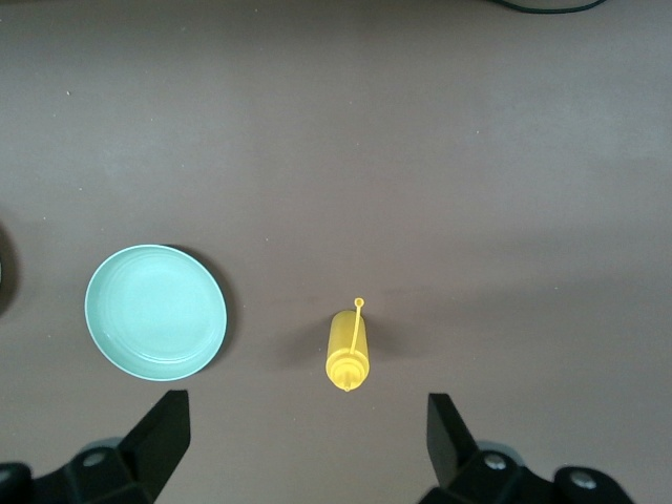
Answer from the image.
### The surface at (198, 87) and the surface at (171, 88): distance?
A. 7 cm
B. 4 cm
B. 4 cm

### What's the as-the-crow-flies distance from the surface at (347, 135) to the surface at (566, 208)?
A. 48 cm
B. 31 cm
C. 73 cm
B. 31 cm

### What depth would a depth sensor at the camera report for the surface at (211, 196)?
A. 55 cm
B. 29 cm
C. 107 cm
A. 55 cm

